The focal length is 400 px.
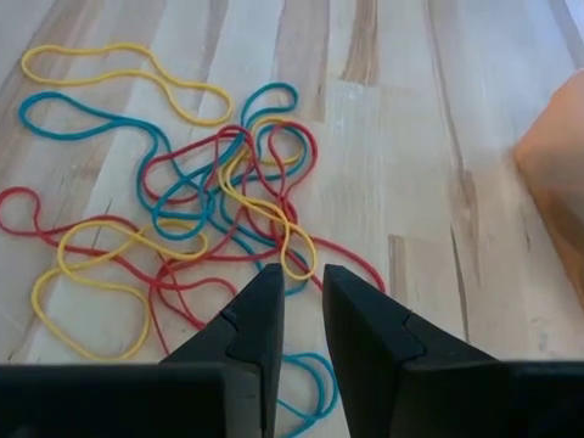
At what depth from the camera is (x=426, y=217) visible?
26.2 centimetres

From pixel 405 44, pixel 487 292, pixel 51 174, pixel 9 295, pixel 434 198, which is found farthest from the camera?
pixel 405 44

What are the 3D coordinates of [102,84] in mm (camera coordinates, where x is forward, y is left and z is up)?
(257, 126, 90)

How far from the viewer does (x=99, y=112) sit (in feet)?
0.802

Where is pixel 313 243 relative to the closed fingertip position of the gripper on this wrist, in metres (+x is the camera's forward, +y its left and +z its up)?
(0.126, -0.007, 0.003)

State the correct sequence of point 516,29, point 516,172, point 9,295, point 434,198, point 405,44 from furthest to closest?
point 516,29
point 405,44
point 516,172
point 434,198
point 9,295

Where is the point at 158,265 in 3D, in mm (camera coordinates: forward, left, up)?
(208, 71, -25)

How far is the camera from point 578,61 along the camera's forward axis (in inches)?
15.31

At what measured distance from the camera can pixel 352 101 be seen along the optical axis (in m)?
0.298

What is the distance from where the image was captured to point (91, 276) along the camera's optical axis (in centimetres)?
19.8

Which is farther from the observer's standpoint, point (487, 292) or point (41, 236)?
point (487, 292)

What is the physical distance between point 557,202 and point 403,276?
4.70 inches

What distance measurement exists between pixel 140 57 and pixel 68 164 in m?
0.100

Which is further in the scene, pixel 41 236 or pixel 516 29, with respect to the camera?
pixel 516 29

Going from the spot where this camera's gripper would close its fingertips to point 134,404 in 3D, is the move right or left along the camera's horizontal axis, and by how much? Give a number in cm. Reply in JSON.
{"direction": "left", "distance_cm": 1.9}

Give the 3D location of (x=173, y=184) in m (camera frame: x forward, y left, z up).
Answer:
(0.233, 0.071, 0.021)

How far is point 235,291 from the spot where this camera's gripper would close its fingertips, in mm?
109

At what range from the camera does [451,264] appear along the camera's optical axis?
0.249 meters

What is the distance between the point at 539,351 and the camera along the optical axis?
0.234m

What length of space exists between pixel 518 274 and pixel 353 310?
0.717 ft

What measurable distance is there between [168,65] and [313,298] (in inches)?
7.56

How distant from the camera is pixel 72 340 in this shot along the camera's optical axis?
0.600 feet

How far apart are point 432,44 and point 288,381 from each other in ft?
1.017

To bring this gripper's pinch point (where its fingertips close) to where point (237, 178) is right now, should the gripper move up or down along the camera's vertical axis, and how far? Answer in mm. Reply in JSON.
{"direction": "up", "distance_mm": 43}

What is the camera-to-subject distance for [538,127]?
0.913 feet

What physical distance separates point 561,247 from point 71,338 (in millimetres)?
293
